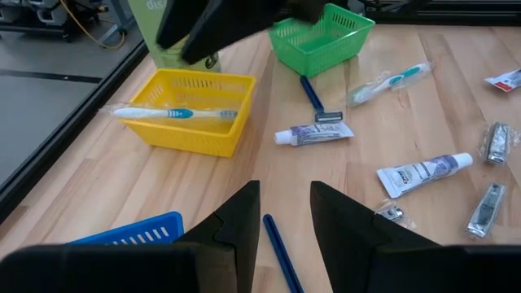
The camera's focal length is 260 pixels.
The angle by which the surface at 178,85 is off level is 80 deg.
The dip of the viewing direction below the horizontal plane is 49 deg.
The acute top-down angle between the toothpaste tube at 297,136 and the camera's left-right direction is 13 deg.
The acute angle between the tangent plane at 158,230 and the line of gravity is 12 deg.
